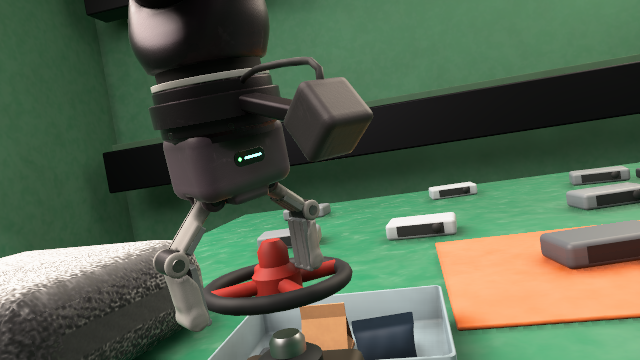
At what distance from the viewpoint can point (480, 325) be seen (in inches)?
19.72

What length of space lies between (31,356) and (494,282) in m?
0.542

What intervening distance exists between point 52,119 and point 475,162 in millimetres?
2276

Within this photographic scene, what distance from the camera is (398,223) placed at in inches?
39.85

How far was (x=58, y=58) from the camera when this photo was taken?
254.2 cm

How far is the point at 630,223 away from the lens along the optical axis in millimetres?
679

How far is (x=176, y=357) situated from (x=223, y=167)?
0.410 m

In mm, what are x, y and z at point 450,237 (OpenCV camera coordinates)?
(272, 120, 967)

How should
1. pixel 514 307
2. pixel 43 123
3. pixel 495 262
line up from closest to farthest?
1. pixel 514 307
2. pixel 495 262
3. pixel 43 123

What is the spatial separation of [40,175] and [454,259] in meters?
2.230

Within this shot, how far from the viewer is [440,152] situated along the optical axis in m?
2.585

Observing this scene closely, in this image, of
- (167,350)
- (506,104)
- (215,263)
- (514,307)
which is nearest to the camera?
(514,307)

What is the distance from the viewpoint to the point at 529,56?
2.458m

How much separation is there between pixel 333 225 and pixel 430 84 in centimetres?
149.0

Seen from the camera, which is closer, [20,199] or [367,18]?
[20,199]

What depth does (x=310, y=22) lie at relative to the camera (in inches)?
104.58

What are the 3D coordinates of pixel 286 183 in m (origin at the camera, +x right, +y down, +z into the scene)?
(-0.200, 0.021, 2.765)

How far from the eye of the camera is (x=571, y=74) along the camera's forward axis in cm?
208.2

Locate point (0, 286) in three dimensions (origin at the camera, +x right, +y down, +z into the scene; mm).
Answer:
(-330, 110, 479)

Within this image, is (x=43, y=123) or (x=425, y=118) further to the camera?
(x=43, y=123)

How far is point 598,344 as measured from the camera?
1.416ft

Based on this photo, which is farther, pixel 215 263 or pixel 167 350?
pixel 215 263

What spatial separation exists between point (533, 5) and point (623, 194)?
1774 mm
